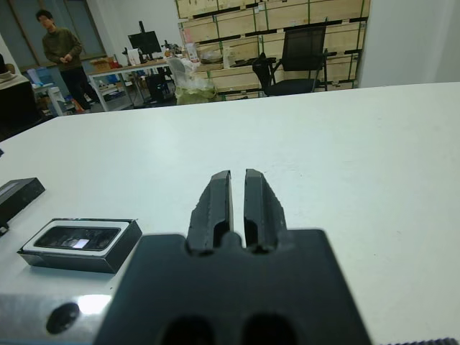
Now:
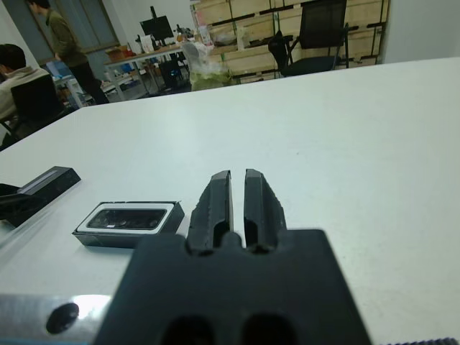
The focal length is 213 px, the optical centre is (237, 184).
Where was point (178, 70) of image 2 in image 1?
[165, 84]
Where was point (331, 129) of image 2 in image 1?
[299, 148]
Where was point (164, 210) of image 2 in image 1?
[118, 229]
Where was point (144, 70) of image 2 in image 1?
[130, 82]
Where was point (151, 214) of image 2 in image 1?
[103, 233]
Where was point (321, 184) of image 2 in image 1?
[284, 203]
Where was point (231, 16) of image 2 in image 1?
[218, 36]
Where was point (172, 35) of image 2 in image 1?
[159, 50]
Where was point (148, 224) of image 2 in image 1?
[98, 244]
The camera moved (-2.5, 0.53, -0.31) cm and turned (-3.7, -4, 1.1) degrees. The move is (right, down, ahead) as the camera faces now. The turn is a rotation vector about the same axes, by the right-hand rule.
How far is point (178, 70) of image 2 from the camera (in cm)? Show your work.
Same point in image 1: (165, 84)
Lens distortion: small
Corrected for the turn = (165, 84) rotated by (3.7, 4, -1.1) degrees = (177, 70)
Parallax in x = 177 - 178 = -1 px, too small to triangulate
Estimated depth ≈ 362.3 cm
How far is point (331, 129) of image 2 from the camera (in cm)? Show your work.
Same point in image 1: (299, 148)
Lens distortion: small
Corrected for the turn = (299, 148) rotated by (3.7, 4, -1.1) degrees = (316, 131)
Parallax in x = 316 - 331 = -15 px
Pixels from centre = 316 - 237 = 79 px
Depth = (focal length * move right - pixels from centre * move ahead) / parallax = (213 * (-2.5) - 79 * (-0.31)) / (-15) = (-532.5 - (-24.49)) / (-15) = -508.01 / (-15) = 33.9 cm
